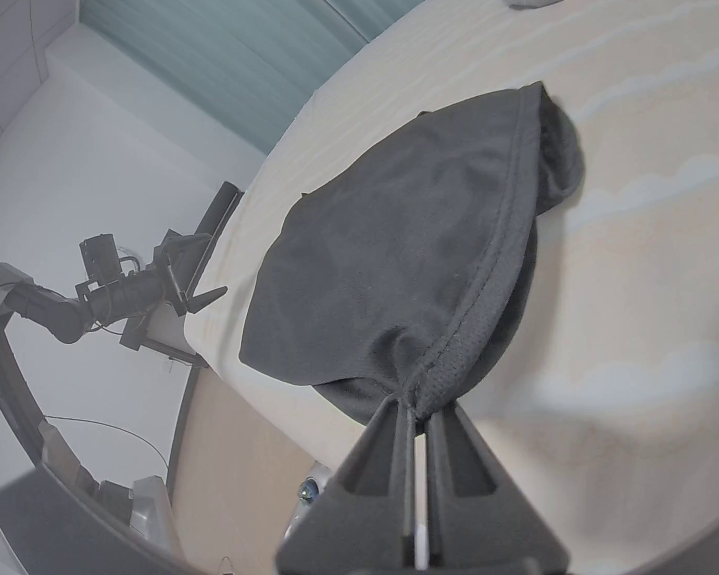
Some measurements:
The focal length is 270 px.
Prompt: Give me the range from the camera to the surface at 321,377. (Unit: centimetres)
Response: 17.3

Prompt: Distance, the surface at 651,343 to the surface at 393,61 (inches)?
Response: 25.4

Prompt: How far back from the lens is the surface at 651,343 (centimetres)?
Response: 5.9

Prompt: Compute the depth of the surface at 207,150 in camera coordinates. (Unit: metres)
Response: 2.158

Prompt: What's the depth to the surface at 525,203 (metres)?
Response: 0.099

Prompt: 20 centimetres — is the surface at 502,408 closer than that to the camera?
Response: Yep

